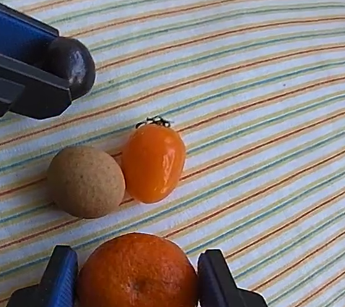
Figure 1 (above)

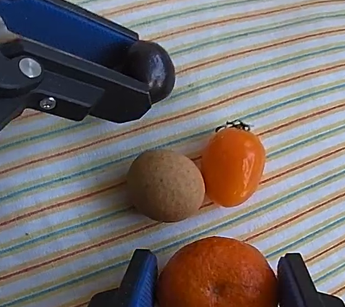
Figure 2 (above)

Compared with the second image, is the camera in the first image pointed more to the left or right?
right

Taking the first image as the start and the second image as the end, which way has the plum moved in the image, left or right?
right

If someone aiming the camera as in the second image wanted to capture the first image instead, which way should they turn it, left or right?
right

